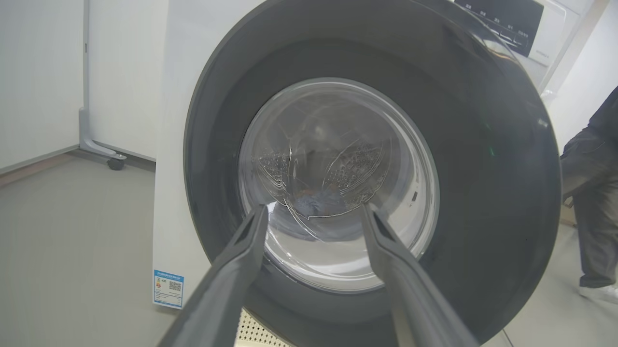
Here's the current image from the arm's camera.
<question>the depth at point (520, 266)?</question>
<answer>About 21.2 centimetres.</answer>
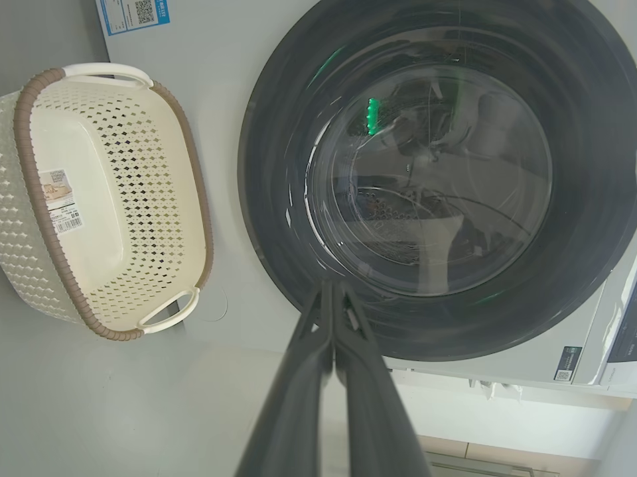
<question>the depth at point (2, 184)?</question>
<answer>About 28.2 centimetres.</answer>
